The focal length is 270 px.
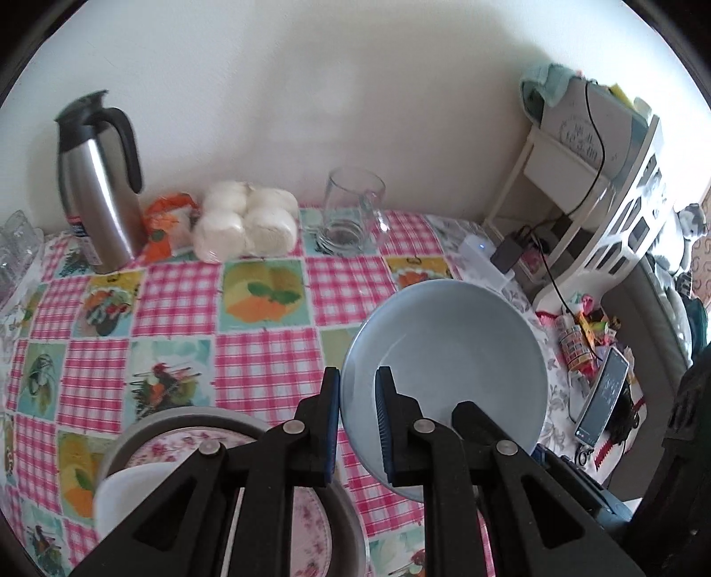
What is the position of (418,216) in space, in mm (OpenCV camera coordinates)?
(133, -185, 535)

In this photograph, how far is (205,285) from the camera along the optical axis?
333 millimetres

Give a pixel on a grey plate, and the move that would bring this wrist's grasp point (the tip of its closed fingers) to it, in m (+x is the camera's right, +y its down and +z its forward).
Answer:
[177,415], offset (-0.148, 0.058, 0.050)

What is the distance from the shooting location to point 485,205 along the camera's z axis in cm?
61.7

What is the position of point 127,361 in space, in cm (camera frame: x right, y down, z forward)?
(-27.8, 6.9, 24.4)

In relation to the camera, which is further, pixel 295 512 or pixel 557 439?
pixel 557 439

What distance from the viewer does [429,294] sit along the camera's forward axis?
152 millimetres

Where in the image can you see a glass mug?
[350, 213]

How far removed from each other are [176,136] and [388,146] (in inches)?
15.55

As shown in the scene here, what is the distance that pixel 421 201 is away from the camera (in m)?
0.575

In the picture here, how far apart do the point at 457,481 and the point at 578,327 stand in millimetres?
536

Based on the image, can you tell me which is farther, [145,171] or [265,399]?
[145,171]

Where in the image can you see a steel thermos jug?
(97, 187)

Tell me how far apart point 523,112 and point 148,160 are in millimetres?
770

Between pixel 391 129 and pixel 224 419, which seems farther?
pixel 391 129

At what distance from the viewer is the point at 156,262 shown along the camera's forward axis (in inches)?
13.28

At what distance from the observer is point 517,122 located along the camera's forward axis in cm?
42.6

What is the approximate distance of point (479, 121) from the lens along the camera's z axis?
42.9cm

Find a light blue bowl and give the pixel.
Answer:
(449, 355)

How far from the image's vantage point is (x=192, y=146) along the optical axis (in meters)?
0.357

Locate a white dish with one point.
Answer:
(129,496)

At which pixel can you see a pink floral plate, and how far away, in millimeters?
(177,446), 176 millimeters

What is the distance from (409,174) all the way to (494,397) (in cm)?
49.7
